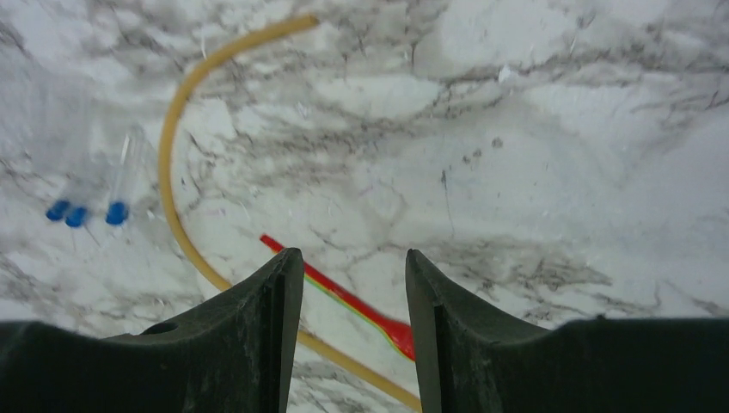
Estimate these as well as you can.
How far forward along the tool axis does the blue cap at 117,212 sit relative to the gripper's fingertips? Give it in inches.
4.2 inches
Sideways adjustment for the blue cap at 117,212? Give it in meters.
Left 0.195 meters
